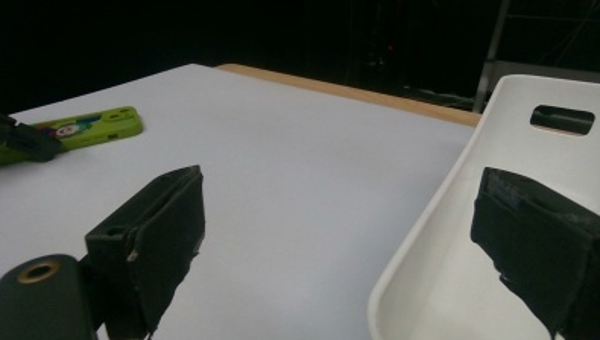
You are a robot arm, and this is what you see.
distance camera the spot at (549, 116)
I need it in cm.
approximately 179.9 centimetres
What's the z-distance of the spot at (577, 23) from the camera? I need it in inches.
approximately 55.7 inches
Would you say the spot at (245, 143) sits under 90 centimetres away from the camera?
yes
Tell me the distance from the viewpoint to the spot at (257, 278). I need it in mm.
approximately 218 millimetres
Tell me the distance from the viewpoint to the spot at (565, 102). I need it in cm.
approximately 25.2 centimetres
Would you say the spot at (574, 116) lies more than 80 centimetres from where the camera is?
yes
